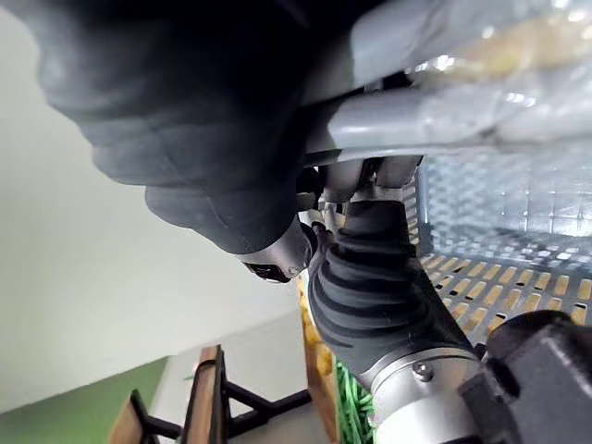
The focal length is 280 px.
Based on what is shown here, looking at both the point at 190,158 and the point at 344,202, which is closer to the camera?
the point at 190,158

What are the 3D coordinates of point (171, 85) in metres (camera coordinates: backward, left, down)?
(-0.040, 0.017, -0.021)

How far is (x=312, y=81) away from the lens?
63mm

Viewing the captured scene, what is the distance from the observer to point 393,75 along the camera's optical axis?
6.2 centimetres

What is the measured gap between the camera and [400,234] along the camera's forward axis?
16.0 cm

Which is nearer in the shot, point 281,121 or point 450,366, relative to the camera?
point 281,121

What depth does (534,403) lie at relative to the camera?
0.086 meters

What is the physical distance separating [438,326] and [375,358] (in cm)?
3.5

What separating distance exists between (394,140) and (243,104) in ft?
0.122

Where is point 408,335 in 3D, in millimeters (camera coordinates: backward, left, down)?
(-135, -58, 50)

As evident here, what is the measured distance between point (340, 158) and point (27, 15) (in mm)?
72

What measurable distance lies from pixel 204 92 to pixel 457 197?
0.361m

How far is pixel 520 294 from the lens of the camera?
291 millimetres

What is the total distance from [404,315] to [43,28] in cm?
15.0

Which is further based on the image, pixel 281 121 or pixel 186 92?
pixel 281 121

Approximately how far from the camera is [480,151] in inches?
2.44

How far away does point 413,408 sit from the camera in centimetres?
11.5

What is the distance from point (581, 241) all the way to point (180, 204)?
339 mm

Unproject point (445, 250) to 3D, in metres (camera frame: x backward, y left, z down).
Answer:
(-0.333, -0.188, 0.021)

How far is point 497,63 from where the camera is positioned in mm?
46

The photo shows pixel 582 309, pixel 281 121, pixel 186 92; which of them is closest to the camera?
pixel 186 92

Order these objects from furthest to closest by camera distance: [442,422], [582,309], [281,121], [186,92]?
[582,309], [442,422], [281,121], [186,92]

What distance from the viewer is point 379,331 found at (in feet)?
0.460
